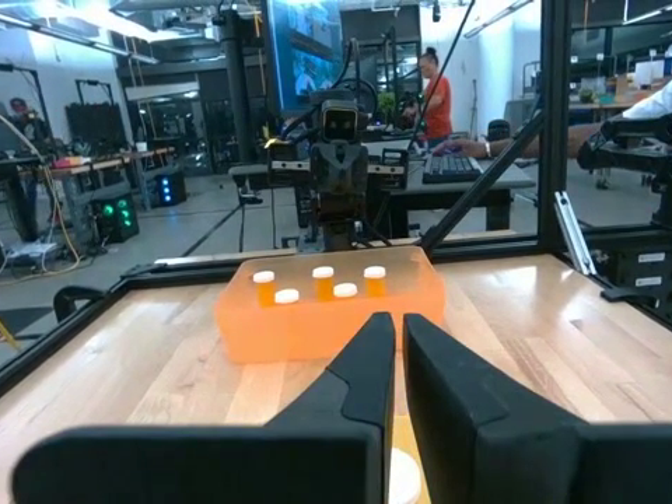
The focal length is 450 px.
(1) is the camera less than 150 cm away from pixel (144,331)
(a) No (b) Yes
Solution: (b)
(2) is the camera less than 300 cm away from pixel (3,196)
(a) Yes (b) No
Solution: (b)
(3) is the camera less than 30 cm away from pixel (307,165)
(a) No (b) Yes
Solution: (a)
